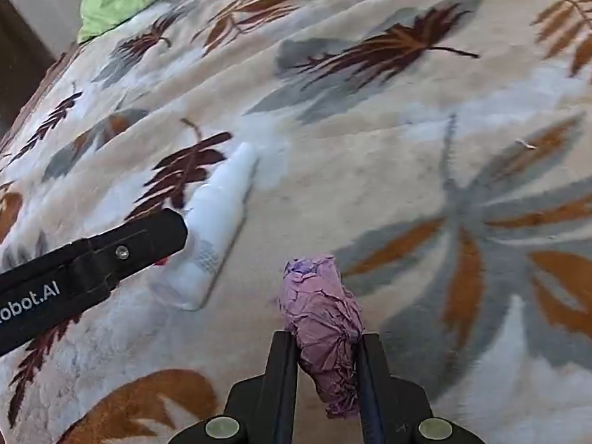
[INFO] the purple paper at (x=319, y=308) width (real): 18 millimeters.
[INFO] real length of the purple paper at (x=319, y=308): 48 millimeters.
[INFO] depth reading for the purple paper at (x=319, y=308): 117 millimeters.
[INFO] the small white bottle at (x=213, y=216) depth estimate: 222 millimeters.
